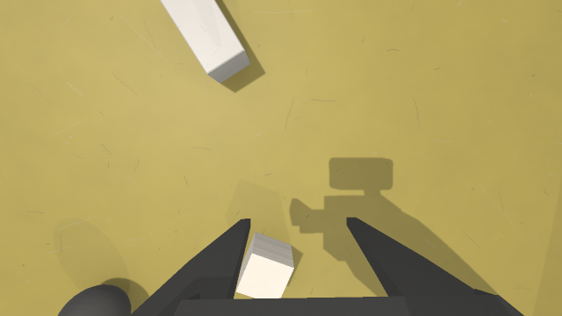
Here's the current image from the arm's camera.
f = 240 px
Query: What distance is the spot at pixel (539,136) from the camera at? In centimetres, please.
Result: 24 centimetres
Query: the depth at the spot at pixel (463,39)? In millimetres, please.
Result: 218 millimetres
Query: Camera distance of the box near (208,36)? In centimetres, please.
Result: 17 centimetres
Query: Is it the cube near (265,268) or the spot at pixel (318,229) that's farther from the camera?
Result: the spot at pixel (318,229)
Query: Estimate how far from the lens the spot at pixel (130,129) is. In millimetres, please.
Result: 222 millimetres
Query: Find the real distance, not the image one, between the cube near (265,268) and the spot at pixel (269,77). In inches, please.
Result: 7 inches
